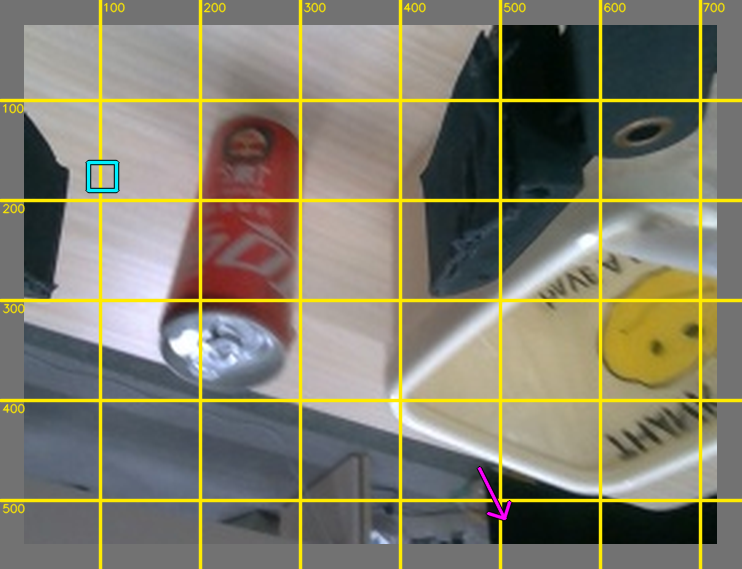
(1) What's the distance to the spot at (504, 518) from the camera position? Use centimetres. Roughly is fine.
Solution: 148cm
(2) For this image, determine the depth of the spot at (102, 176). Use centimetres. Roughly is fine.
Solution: 35cm
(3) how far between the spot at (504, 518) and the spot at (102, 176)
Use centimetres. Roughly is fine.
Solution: 140cm
